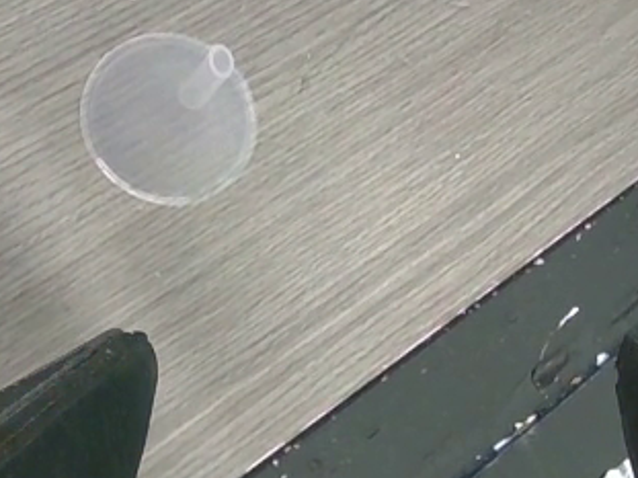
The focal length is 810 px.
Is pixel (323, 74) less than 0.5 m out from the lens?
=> Yes.
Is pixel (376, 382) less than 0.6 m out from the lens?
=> Yes.
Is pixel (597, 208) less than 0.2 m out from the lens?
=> No.
